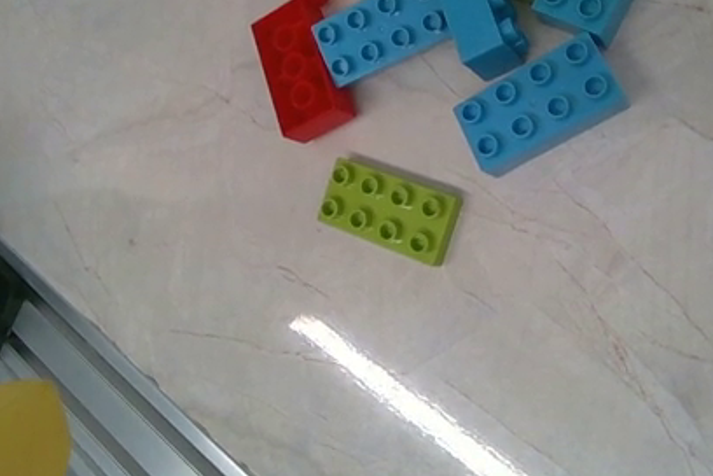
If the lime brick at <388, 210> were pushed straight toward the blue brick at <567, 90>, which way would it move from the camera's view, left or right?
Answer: right
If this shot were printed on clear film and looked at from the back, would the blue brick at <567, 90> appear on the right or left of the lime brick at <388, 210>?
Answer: left
